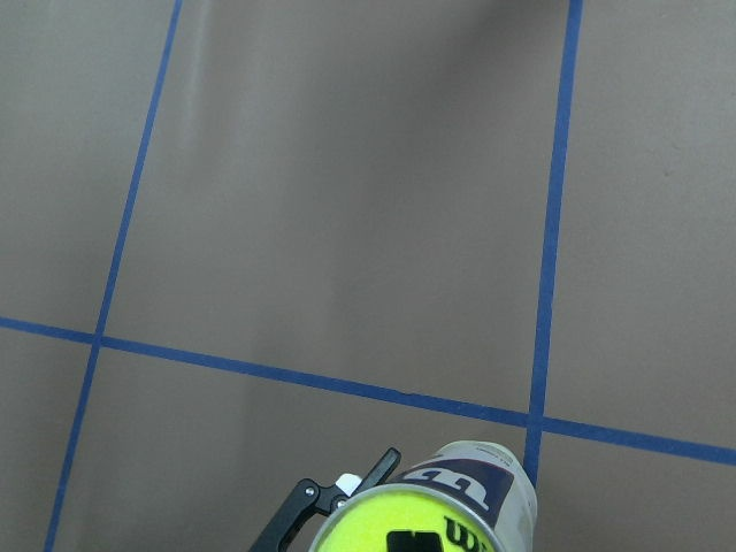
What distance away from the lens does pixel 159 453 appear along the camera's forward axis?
1.506 feet

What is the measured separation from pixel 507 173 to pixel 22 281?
0.496 metres

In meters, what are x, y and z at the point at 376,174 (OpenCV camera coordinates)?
(0.007, -0.084, 0.444)

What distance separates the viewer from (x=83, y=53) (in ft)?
1.924

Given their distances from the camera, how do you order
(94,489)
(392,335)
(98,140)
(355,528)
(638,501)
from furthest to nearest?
1. (98,140)
2. (94,489)
3. (392,335)
4. (638,501)
5. (355,528)

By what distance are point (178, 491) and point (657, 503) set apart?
362 millimetres

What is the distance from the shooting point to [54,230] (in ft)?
1.802

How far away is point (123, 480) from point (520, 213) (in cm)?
40.6

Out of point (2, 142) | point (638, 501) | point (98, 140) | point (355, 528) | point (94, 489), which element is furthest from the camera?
point (2, 142)

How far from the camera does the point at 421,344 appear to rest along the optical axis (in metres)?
0.404

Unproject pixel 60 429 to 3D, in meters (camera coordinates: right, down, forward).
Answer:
(-0.290, 0.147, 0.498)

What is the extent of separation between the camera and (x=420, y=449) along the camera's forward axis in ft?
1.278

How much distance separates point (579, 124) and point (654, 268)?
0.120 m

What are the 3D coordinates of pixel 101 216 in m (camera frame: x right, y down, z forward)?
(-0.267, -0.057, 0.532)

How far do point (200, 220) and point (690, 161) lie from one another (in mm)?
401

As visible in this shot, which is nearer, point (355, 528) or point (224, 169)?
point (355, 528)

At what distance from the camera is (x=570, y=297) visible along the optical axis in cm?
37.7

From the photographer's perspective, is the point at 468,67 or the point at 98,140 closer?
the point at 468,67

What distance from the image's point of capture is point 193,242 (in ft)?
1.609

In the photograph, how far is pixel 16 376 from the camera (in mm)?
528

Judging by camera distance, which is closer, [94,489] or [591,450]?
[591,450]

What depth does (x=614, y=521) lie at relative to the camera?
13.46 inches

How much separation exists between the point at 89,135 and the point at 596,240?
0.507m
